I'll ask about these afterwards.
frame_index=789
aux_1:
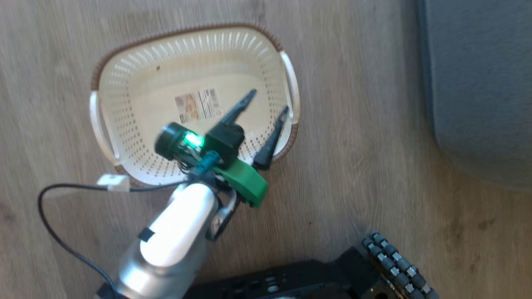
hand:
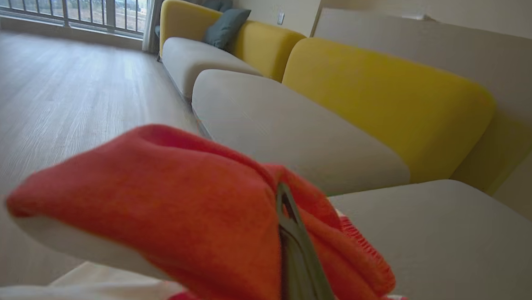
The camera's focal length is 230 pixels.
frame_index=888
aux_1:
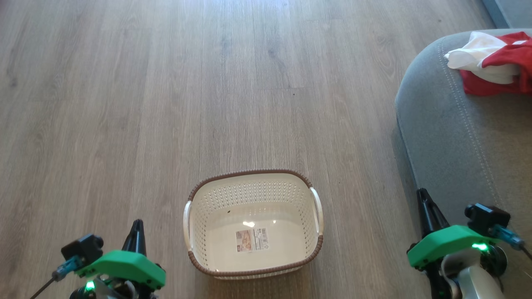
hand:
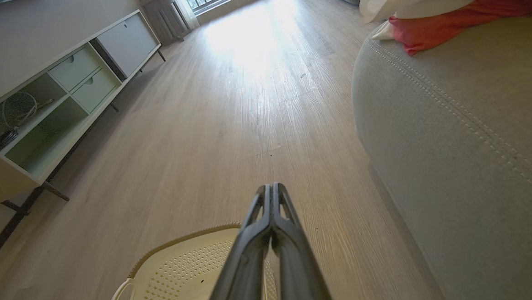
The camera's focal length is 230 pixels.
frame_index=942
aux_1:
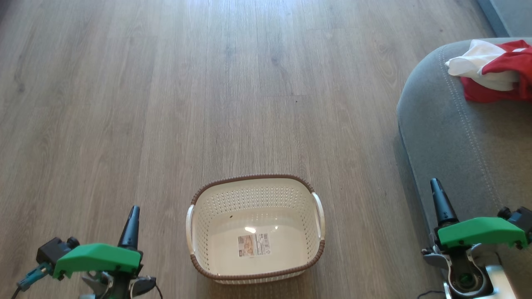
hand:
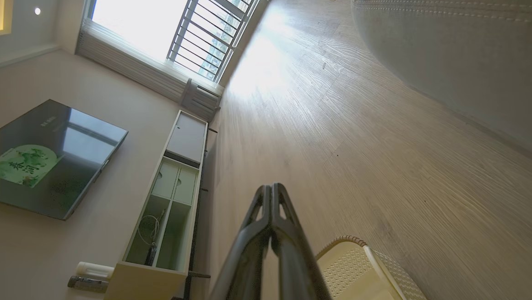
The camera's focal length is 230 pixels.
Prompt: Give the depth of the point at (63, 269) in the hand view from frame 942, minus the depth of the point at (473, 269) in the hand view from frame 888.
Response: 106.1 centimetres.

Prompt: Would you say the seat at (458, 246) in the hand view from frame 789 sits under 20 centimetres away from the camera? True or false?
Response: False.

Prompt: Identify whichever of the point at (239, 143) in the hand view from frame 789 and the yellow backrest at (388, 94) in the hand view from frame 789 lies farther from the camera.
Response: The yellow backrest at (388, 94) in the hand view from frame 789.

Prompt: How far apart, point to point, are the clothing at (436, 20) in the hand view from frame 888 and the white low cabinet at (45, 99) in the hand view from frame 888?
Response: 175.6 centimetres.

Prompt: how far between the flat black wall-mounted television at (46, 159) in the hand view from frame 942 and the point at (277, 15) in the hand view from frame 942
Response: 242.9 centimetres.

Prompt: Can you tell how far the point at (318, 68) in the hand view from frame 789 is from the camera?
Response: 127.8 centimetres.

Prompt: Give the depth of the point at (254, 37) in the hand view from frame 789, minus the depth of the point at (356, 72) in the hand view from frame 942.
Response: 96.6 centimetres.

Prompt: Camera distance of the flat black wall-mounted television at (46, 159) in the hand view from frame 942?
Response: 165.7 centimetres.

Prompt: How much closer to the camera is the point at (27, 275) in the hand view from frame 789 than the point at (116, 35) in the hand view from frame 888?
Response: 124.5 centimetres.

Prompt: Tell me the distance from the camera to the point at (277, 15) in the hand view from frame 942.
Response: 240.5 centimetres.

